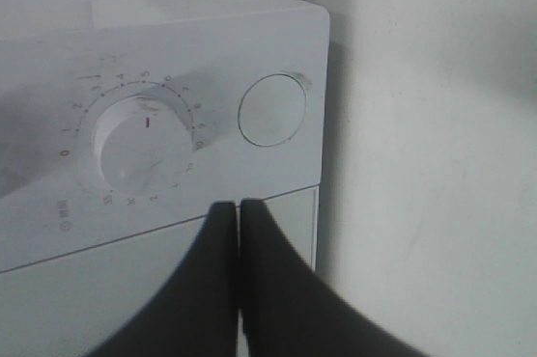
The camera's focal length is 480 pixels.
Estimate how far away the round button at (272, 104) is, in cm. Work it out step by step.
Actual size: about 3.3 cm
Edges: (272, 75), (272, 145)
Size in the image = 145 - 75 = 70 px
Distance = focal length * actual size / size in the image = 480 * 3.3 / 70 = 22.6 cm
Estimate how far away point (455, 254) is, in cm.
18.2
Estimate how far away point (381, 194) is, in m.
0.218
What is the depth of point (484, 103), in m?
0.164
